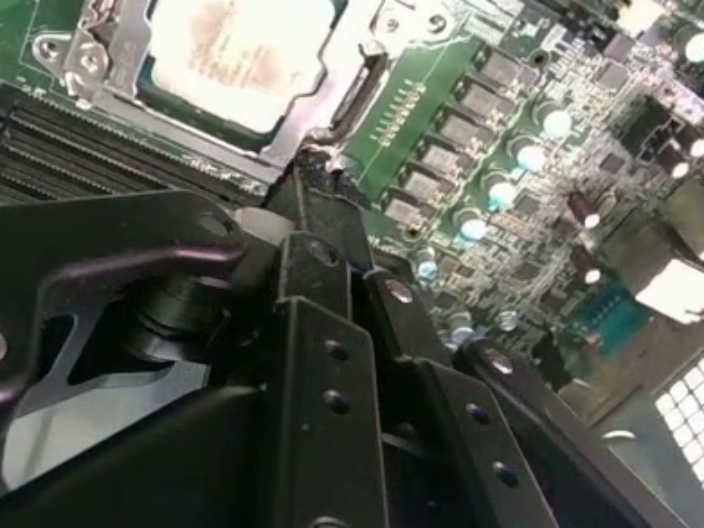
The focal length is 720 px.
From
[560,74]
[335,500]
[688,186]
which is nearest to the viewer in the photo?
[335,500]

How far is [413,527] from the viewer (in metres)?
0.081

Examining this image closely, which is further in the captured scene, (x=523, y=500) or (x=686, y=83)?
(x=686, y=83)

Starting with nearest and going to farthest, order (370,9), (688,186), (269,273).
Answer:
(269,273) < (370,9) < (688,186)

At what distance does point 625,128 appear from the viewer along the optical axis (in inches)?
8.79

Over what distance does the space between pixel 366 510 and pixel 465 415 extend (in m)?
0.028

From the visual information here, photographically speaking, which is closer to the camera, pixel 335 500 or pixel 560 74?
pixel 335 500

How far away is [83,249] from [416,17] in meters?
0.136

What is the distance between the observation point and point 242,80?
195mm

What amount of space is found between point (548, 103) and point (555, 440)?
0.132 m

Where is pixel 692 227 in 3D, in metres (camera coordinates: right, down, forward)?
(0.100, -0.011, 0.225)

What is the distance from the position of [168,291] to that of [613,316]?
7.53 inches

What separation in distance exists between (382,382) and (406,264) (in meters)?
0.134

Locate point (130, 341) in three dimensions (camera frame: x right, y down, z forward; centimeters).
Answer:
(-3.3, 1.2, 10.4)

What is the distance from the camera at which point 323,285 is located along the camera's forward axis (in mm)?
112

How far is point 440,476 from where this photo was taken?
3.44 inches

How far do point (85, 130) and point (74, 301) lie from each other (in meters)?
0.134

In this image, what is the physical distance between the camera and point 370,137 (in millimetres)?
218

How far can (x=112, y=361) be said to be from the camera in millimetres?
101

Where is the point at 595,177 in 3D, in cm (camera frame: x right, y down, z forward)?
(7.5, -2.7, 23.2)

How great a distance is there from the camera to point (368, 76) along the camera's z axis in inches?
8.03

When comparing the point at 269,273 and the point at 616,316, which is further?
the point at 616,316

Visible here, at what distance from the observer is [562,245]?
0.809ft
